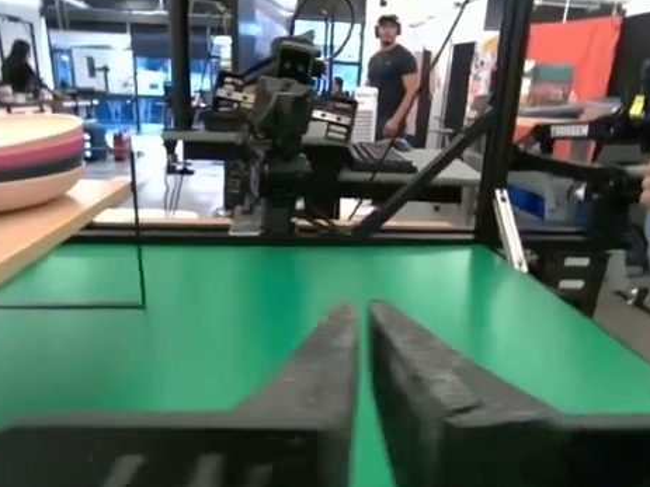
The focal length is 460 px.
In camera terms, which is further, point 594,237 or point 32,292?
point 594,237

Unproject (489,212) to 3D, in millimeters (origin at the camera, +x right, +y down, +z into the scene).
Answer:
(291, -55, 809)

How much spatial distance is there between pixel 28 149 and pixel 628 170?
900 mm

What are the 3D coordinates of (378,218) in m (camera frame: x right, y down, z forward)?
(0.092, -0.044, 0.797)

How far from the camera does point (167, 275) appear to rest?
631 millimetres

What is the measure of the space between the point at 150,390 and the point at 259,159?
437mm

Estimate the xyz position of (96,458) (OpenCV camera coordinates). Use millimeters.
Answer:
(-18, 17, 35)

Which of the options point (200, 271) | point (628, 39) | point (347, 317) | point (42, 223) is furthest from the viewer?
point (628, 39)

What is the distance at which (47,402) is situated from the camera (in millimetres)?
372

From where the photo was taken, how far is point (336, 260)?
0.71m

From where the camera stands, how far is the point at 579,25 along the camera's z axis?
11.629 feet

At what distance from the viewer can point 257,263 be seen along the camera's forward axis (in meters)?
0.69

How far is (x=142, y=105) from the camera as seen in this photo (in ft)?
15.57

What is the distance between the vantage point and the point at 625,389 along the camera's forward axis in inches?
16.41

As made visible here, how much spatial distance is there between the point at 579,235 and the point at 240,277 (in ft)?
2.17

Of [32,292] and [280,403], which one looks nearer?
[280,403]

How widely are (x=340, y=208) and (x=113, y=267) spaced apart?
0.61m

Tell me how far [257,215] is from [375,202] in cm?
36.4

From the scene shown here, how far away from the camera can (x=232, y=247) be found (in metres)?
0.75

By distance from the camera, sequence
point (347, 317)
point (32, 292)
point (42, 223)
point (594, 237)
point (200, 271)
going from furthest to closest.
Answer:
point (594, 237) → point (200, 271) → point (32, 292) → point (42, 223) → point (347, 317)

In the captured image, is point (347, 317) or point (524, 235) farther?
point (524, 235)

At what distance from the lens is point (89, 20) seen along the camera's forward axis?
456.3 cm

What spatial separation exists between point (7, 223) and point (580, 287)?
0.90 meters
